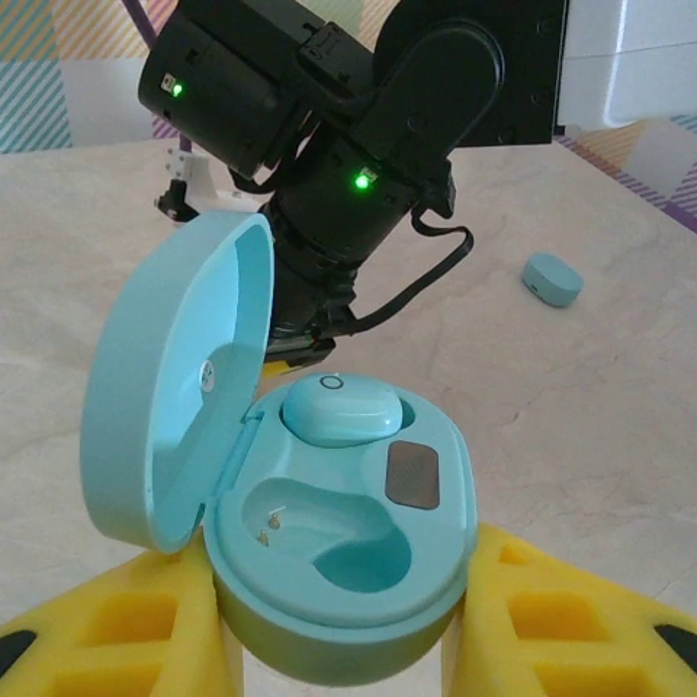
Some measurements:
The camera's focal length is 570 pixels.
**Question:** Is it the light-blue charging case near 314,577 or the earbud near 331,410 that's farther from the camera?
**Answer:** The earbud.

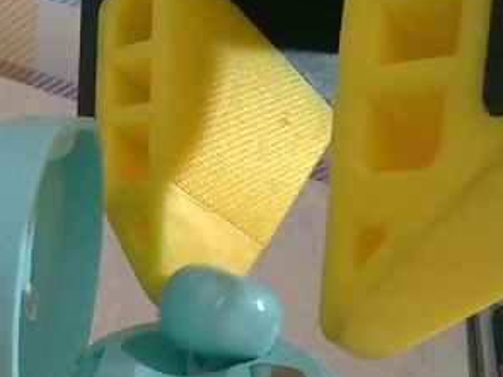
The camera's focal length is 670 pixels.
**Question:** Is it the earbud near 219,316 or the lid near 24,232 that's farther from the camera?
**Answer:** The earbud.

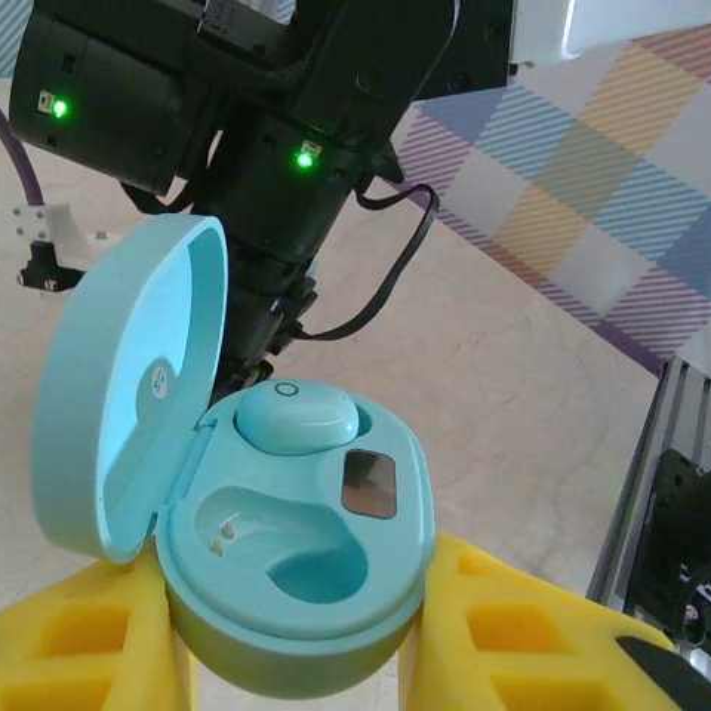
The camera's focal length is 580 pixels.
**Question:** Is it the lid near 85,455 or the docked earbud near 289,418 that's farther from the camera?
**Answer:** The docked earbud.

